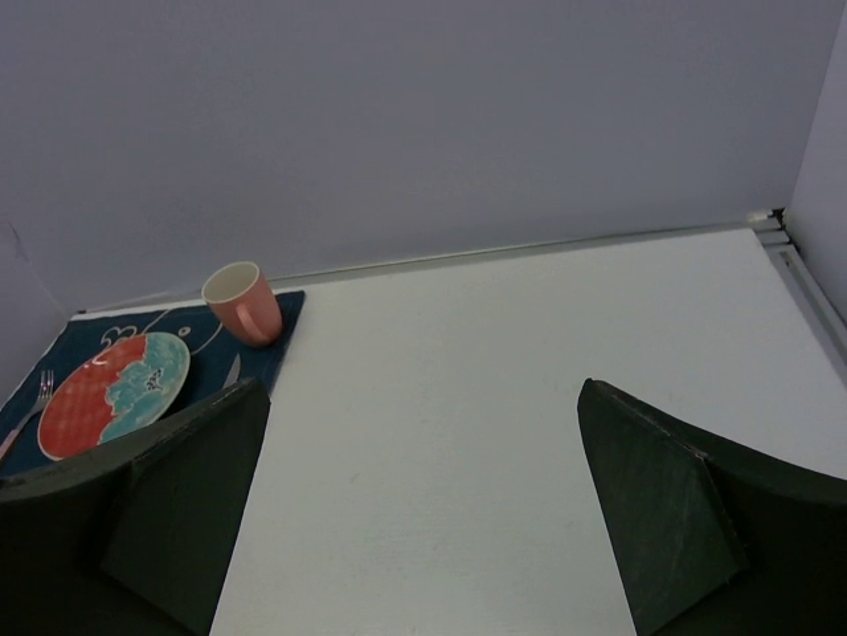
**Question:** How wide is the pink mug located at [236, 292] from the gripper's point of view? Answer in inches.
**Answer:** About 2.9 inches.

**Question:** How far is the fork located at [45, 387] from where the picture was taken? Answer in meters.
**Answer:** About 0.791 meters.

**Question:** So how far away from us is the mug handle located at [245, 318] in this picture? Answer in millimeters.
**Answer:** About 679 millimeters.

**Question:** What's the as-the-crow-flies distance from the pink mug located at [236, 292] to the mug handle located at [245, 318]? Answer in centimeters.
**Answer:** About 5.4 centimeters.

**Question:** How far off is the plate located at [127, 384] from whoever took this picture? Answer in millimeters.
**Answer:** About 735 millimeters.

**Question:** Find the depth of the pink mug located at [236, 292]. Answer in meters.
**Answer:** About 0.711 meters.

